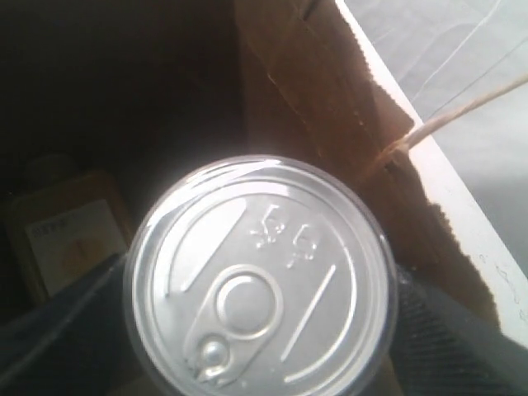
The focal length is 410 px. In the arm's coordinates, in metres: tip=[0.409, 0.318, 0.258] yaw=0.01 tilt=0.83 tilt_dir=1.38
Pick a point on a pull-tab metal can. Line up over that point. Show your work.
Pull-tab metal can: pixel (260, 281)
Spot straight below the gripper: (261, 288)
Gap right in the picture ≈ -0.008 m
Gap up in the picture ≈ -0.005 m
Picture right, in the arm's axes = (cos(yaw), sin(yaw)) = (cos(0.01), sin(0.01)) = (1.000, 0.010)
Picture up, in the arm's axes = (-sin(yaw), cos(yaw)) = (-0.010, 1.000)
Move = gap right × picture right + gap up × picture up = -0.008 × (1.000, 0.010) + (-0.005) × (-0.010, 1.000) = (-0.008, -0.005) m
Target = tip + move = (0.409, 0.318) + (-0.008, -0.005) = (0.401, 0.313) m
Distance to move = √((-0.008)² + (-0.005)²) = 0.009 m
Lined up to begin with (within 0.02 m)? 0.009 < 0.02, so yes
